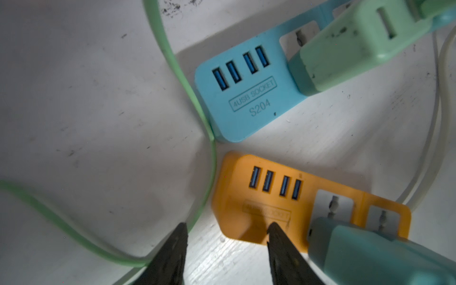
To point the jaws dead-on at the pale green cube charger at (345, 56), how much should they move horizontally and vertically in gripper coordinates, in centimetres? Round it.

5 cm to the right; 9 cm up

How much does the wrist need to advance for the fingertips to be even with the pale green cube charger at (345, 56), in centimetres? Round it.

about 2 cm

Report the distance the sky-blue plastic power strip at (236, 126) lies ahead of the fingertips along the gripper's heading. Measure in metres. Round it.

about 0.03 m

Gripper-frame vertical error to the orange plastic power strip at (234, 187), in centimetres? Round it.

2 cm up

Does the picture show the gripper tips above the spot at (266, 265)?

yes

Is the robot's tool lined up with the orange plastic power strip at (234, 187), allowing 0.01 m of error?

no

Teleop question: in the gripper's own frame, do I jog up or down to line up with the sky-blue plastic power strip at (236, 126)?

up

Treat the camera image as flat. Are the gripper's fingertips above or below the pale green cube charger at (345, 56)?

below

